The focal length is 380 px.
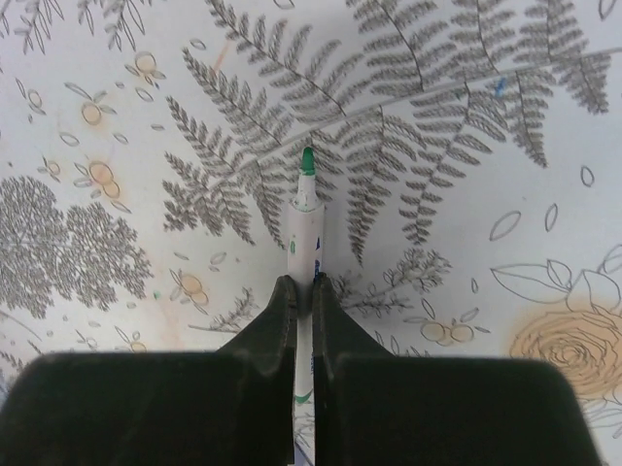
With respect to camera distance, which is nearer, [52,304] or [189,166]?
[189,166]

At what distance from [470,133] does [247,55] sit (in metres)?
0.07

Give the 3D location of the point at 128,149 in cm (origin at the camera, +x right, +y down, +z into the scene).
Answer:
(-7.2, -3.4, 15.0)

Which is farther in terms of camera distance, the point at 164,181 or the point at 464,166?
the point at 164,181

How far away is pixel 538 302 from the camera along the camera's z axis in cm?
13.1

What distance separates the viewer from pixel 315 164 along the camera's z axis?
0.433 ft

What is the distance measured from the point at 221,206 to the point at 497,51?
10.5 centimetres

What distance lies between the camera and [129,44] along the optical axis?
13.1 centimetres

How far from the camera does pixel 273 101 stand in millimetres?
126

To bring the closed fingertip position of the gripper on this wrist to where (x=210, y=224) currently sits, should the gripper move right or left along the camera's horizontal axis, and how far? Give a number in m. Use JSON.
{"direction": "left", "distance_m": 0.039}

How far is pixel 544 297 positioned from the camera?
0.13m

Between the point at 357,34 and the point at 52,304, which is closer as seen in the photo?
the point at 357,34

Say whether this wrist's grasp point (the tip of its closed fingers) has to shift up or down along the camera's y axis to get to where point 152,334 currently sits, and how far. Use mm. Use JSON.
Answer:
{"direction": "down", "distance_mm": 30}

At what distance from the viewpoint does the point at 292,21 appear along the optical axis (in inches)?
4.51

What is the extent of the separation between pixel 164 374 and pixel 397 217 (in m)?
0.11

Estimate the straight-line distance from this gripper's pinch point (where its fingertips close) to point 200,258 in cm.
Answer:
4.9

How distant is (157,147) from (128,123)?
0.01 m

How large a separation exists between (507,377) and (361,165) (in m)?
0.10

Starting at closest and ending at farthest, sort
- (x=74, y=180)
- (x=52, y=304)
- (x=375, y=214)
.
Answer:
1. (x=375, y=214)
2. (x=74, y=180)
3. (x=52, y=304)

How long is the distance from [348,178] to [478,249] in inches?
1.99

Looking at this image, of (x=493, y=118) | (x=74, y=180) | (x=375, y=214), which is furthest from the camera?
(x=74, y=180)

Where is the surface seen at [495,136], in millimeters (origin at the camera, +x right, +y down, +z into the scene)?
(55, -30, 113)

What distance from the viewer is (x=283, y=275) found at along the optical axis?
15.5 centimetres

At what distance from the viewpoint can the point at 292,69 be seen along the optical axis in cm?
12.0

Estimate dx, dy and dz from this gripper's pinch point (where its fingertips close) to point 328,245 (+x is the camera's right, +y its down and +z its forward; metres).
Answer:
(0.008, -0.016, -0.005)

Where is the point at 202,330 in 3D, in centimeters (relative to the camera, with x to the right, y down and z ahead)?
(-5.2, 4.5, 18.2)

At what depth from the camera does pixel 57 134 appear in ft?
0.51
